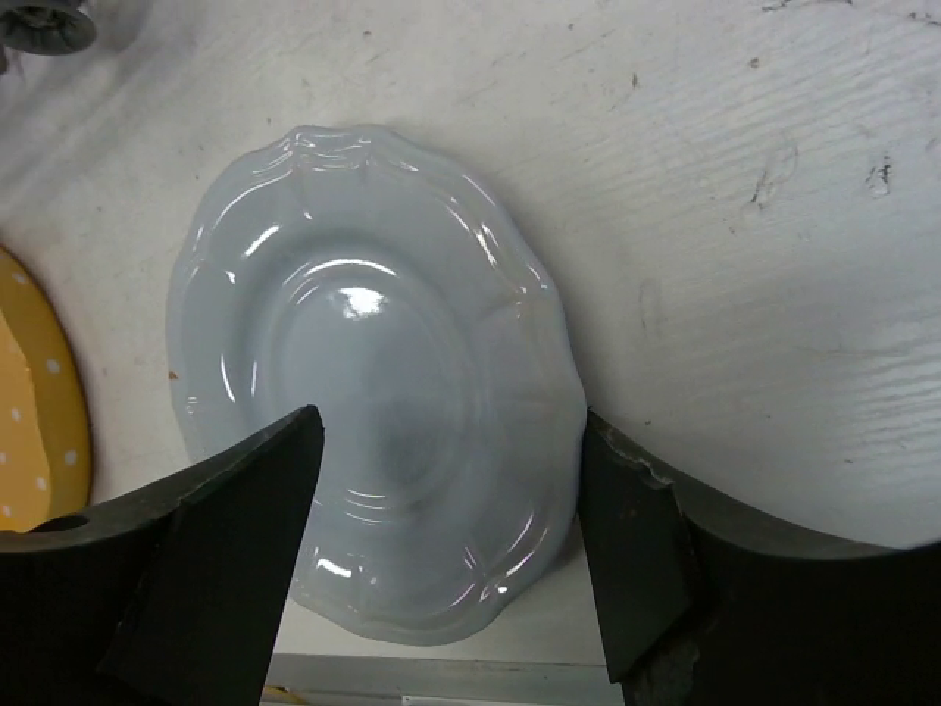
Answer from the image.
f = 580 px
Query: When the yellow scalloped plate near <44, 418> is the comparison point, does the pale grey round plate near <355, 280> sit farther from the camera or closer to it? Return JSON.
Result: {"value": "closer"}
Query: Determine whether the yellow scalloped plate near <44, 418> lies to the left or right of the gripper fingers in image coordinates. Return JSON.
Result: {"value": "left"}
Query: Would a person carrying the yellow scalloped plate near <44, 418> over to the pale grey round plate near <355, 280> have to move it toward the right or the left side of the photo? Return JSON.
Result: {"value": "right"}
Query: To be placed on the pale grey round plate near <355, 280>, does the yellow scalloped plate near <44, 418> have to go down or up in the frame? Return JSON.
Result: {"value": "up"}
